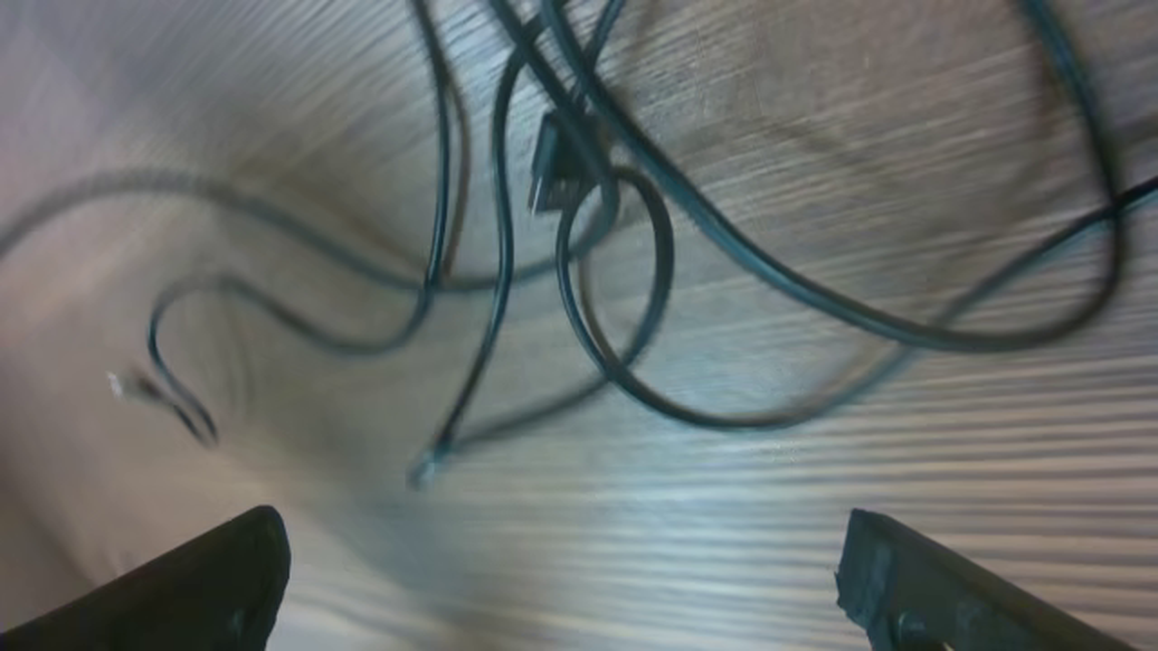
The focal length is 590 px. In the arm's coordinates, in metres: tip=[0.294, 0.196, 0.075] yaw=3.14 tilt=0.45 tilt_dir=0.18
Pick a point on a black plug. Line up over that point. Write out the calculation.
Black plug: pixel (561, 179)
Going straight down, the gripper lands at: (710, 311)
Error right in the image ≈ -0.046 m
Error up in the image ≈ 0.031 m
Image right, in the arm's axes = (cos(yaw), sin(yaw)) = (cos(3.14), sin(3.14)) = (-1.000, 0.002)
Image up, in the arm's axes = (-sin(yaw), cos(yaw)) = (-0.002, -1.000)
Move = error right × image right + error up × image up = -0.046 × (-1.000, 0.002) + 0.031 × (-0.002, -1.000) = (0.046, -0.031) m
Goal = tip + move = (0.294, 0.196) + (0.046, -0.031) = (0.340, 0.165) m
Distance to move = √(0.046² + (-0.031)²) = 0.055 m
Lined up to begin with (within 0.02 m)? 0.055 ≥ 0.02, so no
